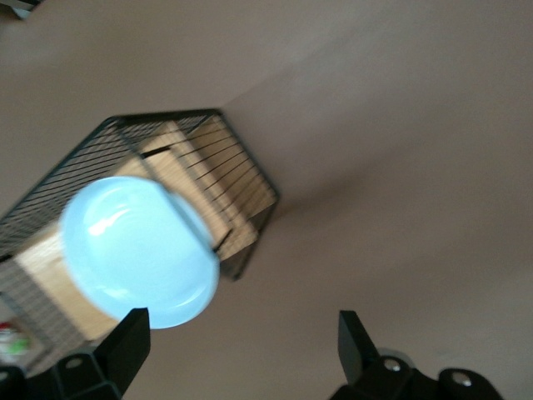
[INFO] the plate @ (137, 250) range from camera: 0.351 m
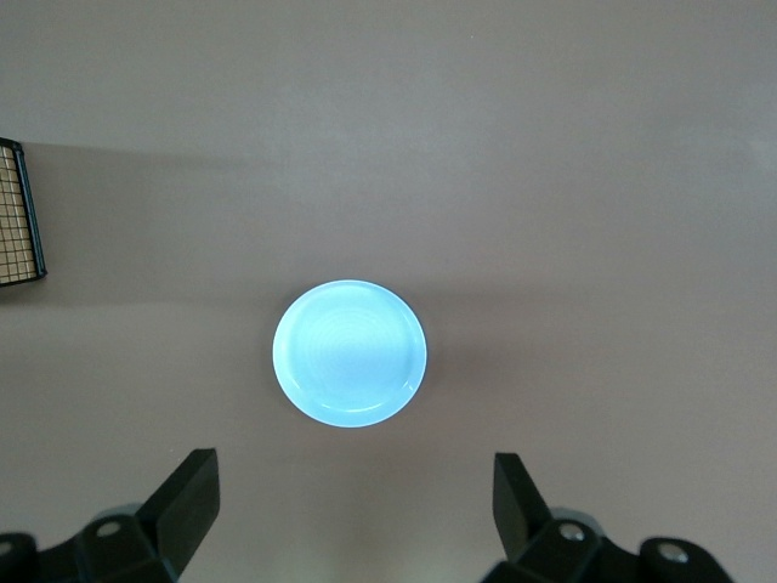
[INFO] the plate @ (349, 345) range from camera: 0.583 m
